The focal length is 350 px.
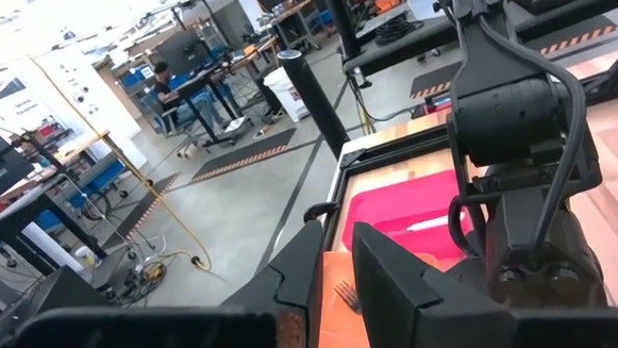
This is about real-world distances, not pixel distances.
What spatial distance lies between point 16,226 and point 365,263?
10.958 feet

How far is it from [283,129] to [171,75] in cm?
154.7

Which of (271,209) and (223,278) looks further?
(271,209)

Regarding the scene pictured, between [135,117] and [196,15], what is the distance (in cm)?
184.7

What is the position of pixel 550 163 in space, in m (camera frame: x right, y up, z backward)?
(0.163, 0.007, -0.233)

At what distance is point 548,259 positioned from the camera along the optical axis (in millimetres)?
196

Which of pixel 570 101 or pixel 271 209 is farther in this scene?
pixel 271 209

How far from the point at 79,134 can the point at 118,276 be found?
8.566ft

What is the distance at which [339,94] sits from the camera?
414.7cm

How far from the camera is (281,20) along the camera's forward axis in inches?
205.30

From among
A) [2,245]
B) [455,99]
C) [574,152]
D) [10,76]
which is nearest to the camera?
[574,152]

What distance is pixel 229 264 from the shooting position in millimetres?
2342

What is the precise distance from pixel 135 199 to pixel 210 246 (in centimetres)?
232.8

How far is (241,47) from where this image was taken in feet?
17.233

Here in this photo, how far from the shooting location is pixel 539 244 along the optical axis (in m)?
0.193

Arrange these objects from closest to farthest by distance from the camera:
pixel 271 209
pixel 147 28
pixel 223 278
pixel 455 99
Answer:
pixel 455 99
pixel 223 278
pixel 271 209
pixel 147 28

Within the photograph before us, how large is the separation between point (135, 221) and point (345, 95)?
2806 mm

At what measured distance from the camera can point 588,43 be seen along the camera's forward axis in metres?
2.096

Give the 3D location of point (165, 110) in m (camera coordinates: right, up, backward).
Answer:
(-1.955, 0.868, -4.658)

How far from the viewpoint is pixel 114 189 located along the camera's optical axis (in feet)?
15.403

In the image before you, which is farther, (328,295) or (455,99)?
(328,295)

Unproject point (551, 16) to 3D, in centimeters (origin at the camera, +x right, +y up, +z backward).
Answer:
(59.2, 38.4, -83.9)

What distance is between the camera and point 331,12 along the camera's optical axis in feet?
3.449
